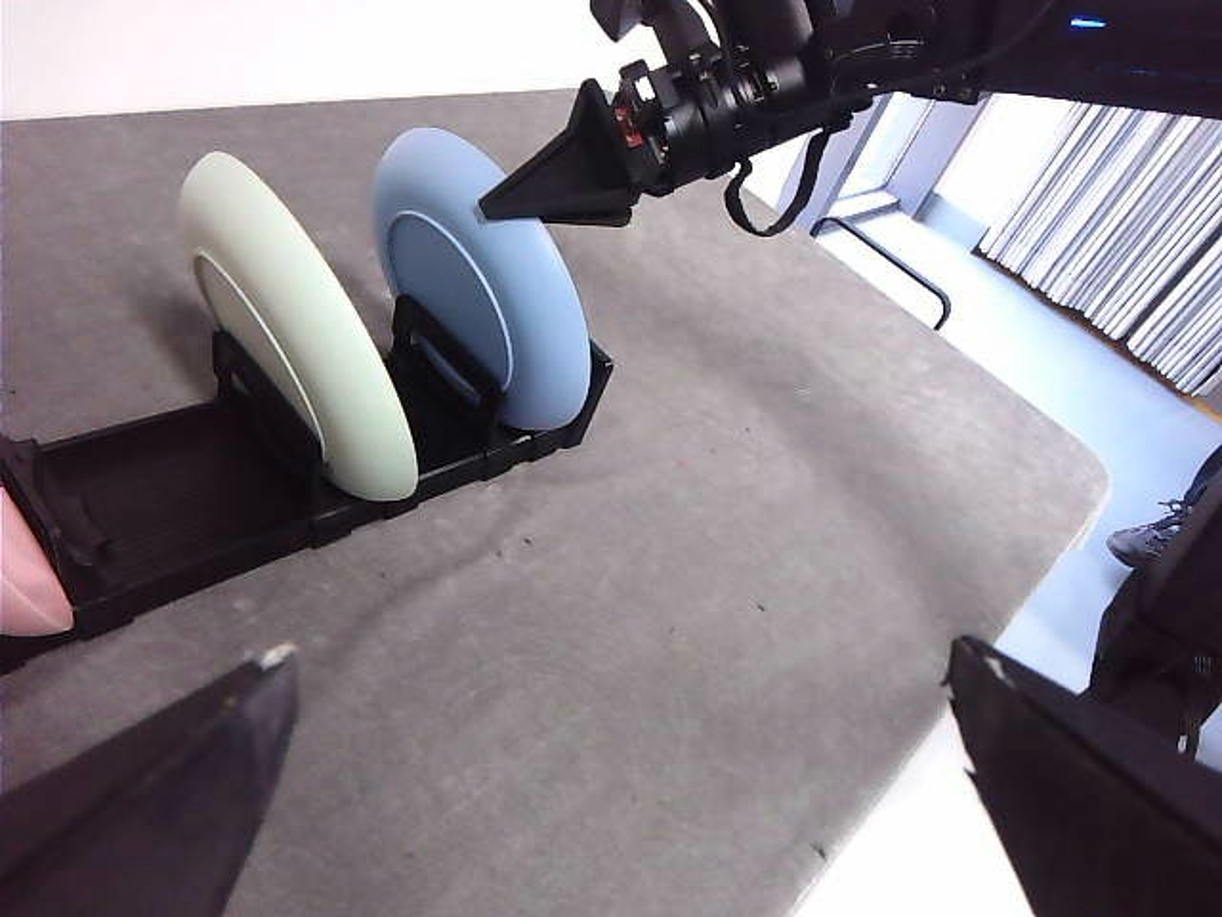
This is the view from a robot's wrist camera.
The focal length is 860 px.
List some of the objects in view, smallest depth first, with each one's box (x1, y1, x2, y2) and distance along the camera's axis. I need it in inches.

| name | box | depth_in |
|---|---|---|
| pink plate | [0, 489, 74, 636] | 13.2 |
| black dish rack | [0, 296, 613, 672] | 18.5 |

